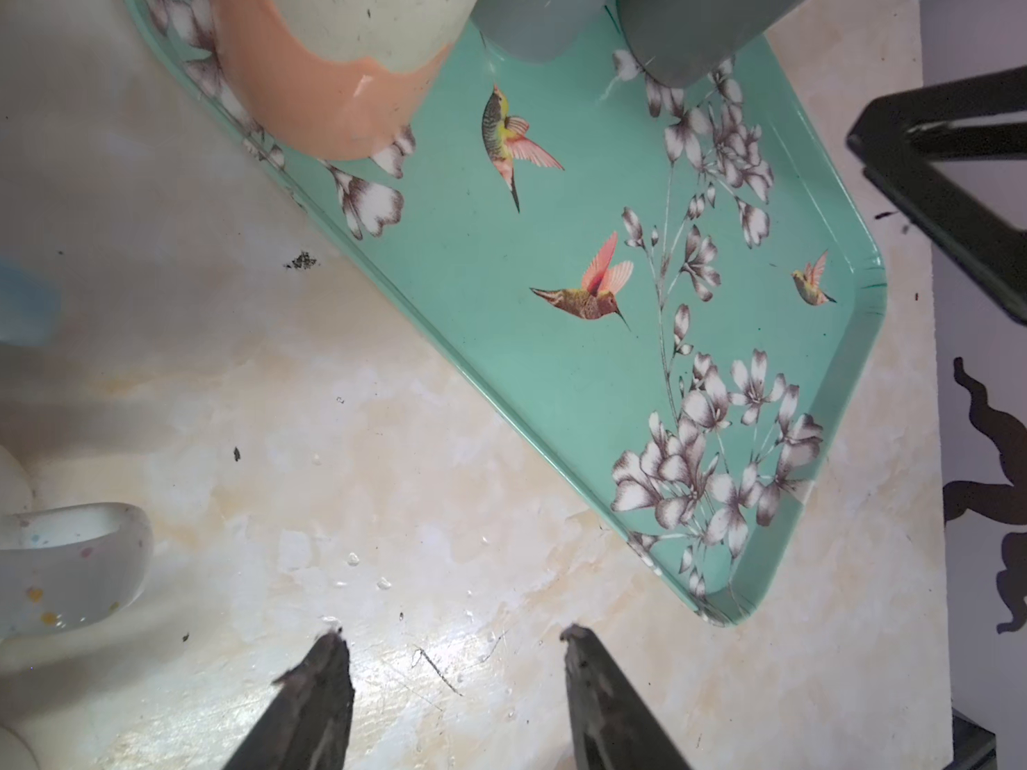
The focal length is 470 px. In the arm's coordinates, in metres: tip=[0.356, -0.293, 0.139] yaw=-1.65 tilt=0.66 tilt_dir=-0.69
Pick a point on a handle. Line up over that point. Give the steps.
Handle: at (57, 568)
Spot straight below the gripper: (333, 536)
Offset right in the image ~ -0.075 m
Offset up in the image ~ 0.017 m, after correcting for the viewing angle (in raw pixels, the point is below the landing spot)
Image right, in the arm's axes = (cos(yaw), sin(yaw)) = (cos(-1.65), sin(-1.65)) = (-0.079, -0.997)
Image up, in the arm's axes = (-sin(yaw), cos(yaw)) = (0.997, -0.079)
Move = offset right * image right + offset up * image up = -0.075 * (-0.079, -0.997) + 0.017 * (0.997, -0.079) = (0.023, 0.073) m
Goal = tip + move = (0.356, -0.293) + (0.023, 0.073) = (0.379, -0.220) m
Length of the move = sqrt(0.023**2 + 0.073**2) = 0.077 m
Lined up already (within 0.02 m)? 0.077 >= 0.02, so no
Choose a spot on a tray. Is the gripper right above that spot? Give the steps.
Tray: at (682, 427)
Spot straight below the gripper: (333, 536)
Offset right in the image ~ 0.212 m
Offset up in the image ~ 0.044 m
Image right, in the arm's axes = (cos(yaw), sin(yaw)) = (cos(-1.65), sin(-1.65)) = (-0.079, -0.997)
Image up, in the arm's axes = (-sin(yaw), cos(yaw)) = (0.997, -0.079)
Move = offset right * image right + offset up * image up = 0.212 * (-0.079, -0.997) + 0.044 * (0.997, -0.079) = (0.027, -0.215) m
Goal = tip + move = (0.356, -0.293) + (0.027, -0.215) = (0.383, -0.508) m
Length of the move = sqrt(0.027**2 + (-0.215)**2) = 0.217 m
Lined up (within 0.02 m)? 0.217 >= 0.02, so no
